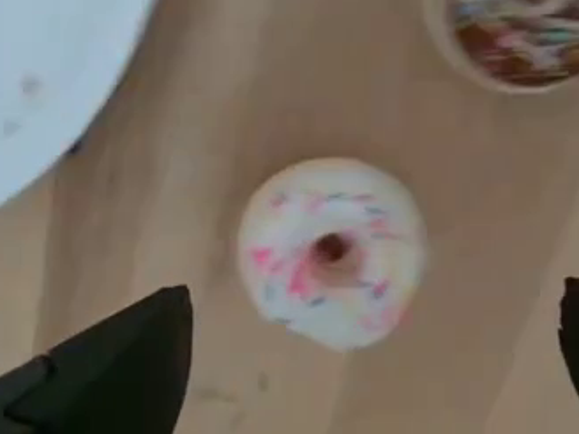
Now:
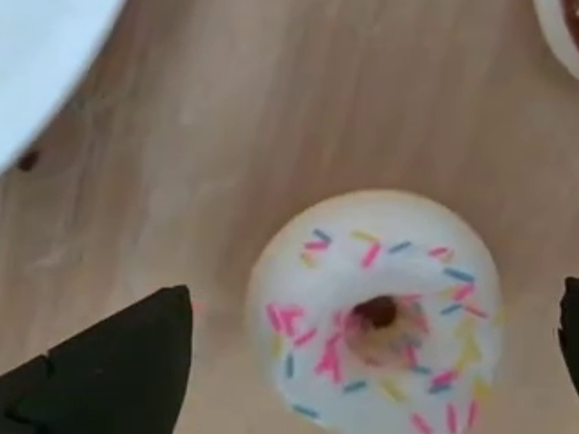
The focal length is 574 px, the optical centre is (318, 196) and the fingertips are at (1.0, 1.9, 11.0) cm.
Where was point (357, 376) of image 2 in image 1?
[318, 293]
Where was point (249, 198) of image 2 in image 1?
[233, 170]
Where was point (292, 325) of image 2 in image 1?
[267, 261]
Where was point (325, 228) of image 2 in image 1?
[286, 188]
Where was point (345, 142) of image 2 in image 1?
[300, 123]
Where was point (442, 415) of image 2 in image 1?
[380, 315]
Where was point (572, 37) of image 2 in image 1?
[455, 43]
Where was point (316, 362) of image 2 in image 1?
[287, 286]
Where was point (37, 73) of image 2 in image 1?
[77, 86]
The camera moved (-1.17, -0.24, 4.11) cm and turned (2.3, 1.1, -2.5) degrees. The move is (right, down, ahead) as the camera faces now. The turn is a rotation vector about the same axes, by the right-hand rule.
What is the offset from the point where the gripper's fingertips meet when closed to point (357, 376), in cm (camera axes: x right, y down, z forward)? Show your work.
In image 1: (318, 293)
Lens distortion: small
Without the rotation = (318, 293) rotated by (-2.3, -1.1, 2.5) degrees = (302, 317)
Parallax in y = 317 - 376 = -59 px
Pixels from centre = 317 - 196 = 121 px
Depth = (focal length · move down - pixels from centre · move ahead) / parallax = (574 · (-0.24) - 121 · 4.11) / (-59) = (-137.76 - 497.31) / (-59) = -635.07 / (-59) = 10.8 cm
Right of the camera = (x - centre x) · depth / focal length = (357 - 318) · 10.8 / 574 = 0.7 cm
Down from the camera = (y - centre y) · depth / focal length = (376 - 196) · 10.8 / 574 = 3.4 cm
From the fingertips = (right, down, depth) - fingertips = (0.7, 3.4, 10.8) - (1.0, 1.9, 11.0) = (-0.3, 1.5, -0.2) cm
Between the fingers? maybe
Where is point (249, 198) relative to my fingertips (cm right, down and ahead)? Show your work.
In image 1: (233, 170)
Lens distortion: small
Without the rotation = (233, 170) rotated by (-2.3, -1.1, 2.5) degrees = (223, 189)
Parallax in x = 223 - 249 = -26 px
Pixels from centre = 223 - 318 = -95 px
Depth = (focal length · move right - pixels from centre · move ahead) / parallax = (574 · (-1.17) - (-95) · 4.11) / (-26) = (-671.58 - (-390.45)) / (-26) = -281.13 / (-26) = 10.8 cm
Right of the camera = (x - centre x) · depth / focal length = (249 - 318) · 10.8 / 574 = -1.3 cm
Down from the camera = (y - centre y) · depth / focal length = (198 - 196) · 10.8 / 574 = 0.0 cm
From the fingertips = (right, down, depth) - fingertips = (-1.3, 0.0, 10.8) - (1.0, 1.9, 11.0) = (-2.3, -1.9, -0.2) cm
Between the fingers? no
